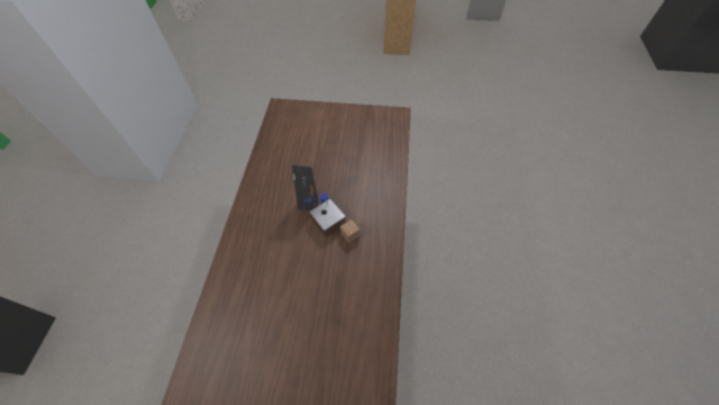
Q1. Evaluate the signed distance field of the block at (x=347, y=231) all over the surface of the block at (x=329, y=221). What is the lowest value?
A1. about 1.7 cm

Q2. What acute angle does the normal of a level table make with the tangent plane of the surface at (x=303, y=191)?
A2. about 14 deg

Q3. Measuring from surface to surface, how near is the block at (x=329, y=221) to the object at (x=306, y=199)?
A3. about 1.7 cm

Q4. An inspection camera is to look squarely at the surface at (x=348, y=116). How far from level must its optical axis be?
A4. about 90 deg

